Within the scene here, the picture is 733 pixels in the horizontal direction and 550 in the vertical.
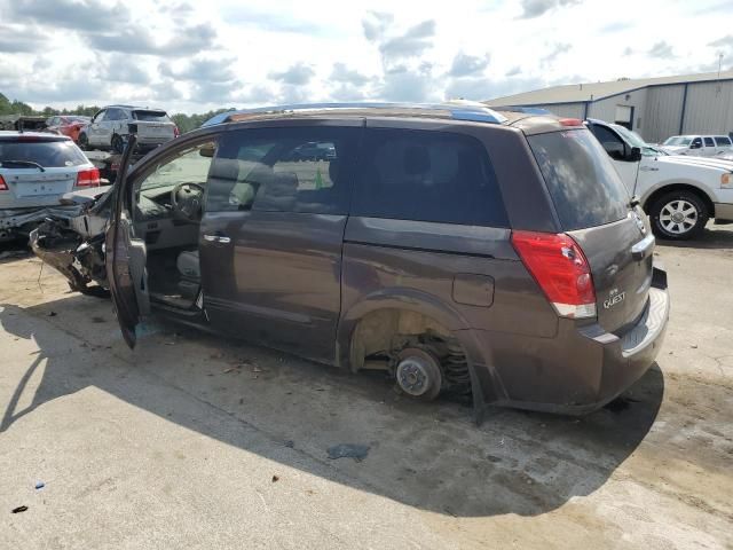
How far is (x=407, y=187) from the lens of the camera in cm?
345

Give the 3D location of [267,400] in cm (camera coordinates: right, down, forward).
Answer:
(-65, 82, 385)

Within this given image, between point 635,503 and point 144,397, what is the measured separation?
9.82 ft

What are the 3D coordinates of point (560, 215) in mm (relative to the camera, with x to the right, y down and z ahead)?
(1014, -308, 3068)

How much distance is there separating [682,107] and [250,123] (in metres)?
42.0

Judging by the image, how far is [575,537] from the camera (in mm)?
2545

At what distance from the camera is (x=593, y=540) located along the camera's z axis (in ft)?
8.31

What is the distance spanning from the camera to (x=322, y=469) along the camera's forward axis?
3.08 meters

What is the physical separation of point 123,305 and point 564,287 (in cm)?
313

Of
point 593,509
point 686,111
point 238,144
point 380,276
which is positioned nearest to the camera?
point 593,509

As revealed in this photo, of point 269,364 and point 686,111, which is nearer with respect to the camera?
point 269,364

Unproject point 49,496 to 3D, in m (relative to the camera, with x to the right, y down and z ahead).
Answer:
(-1.56, 1.09, 2.88)

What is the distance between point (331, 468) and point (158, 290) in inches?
101

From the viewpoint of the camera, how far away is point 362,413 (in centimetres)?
366

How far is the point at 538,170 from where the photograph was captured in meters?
3.12

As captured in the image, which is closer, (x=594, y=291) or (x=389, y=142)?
(x=594, y=291)

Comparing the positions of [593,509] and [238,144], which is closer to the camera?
[593,509]

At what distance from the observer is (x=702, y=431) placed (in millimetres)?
3424

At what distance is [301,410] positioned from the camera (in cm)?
371

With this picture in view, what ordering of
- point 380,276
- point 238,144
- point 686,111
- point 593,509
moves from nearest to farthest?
point 593,509 → point 380,276 → point 238,144 → point 686,111

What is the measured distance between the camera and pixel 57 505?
282cm

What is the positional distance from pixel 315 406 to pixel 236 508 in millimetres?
1056

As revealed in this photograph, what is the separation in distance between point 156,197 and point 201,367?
1855mm
